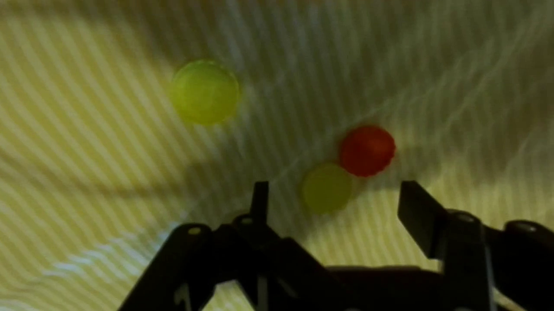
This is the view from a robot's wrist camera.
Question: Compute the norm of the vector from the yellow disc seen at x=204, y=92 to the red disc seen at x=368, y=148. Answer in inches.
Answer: 3.7 inches

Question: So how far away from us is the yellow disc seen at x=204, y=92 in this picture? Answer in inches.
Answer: 6.0 inches

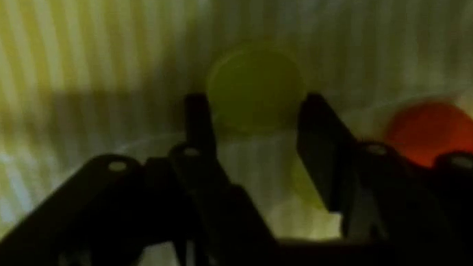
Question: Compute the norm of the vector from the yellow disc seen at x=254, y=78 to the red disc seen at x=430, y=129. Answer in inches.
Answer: 2.4 inches

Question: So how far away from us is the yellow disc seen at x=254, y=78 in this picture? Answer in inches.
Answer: 6.2 inches

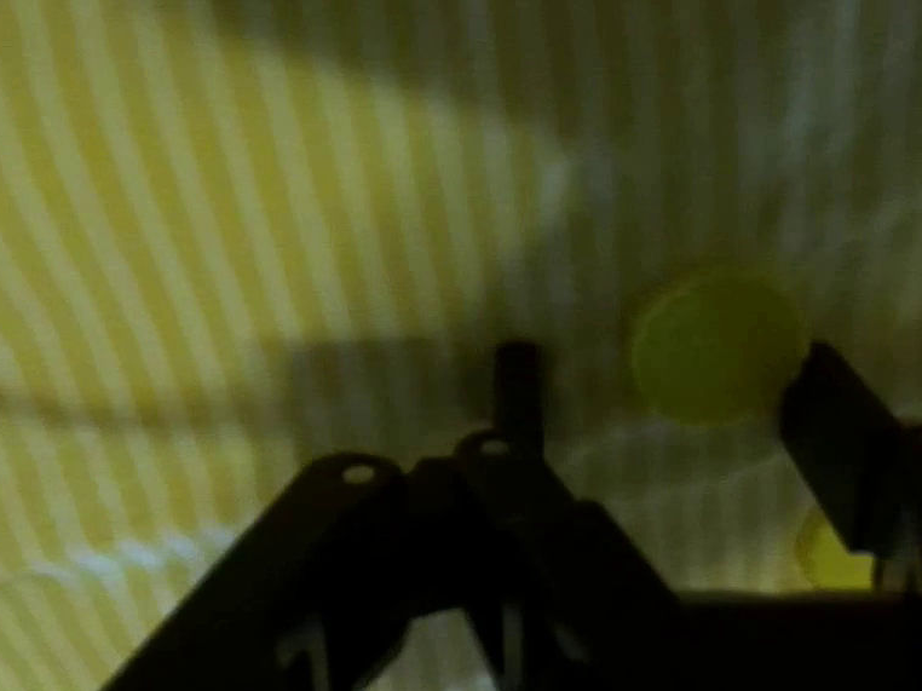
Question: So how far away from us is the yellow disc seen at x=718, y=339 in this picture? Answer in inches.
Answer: 6.0 inches

